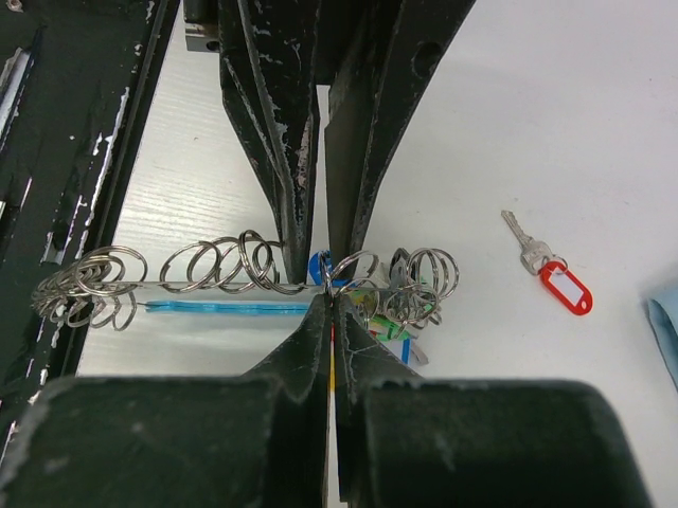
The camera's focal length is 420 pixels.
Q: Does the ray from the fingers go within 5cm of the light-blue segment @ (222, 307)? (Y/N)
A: N
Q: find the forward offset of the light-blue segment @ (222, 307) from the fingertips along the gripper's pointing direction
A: 5.2cm along the approach axis.
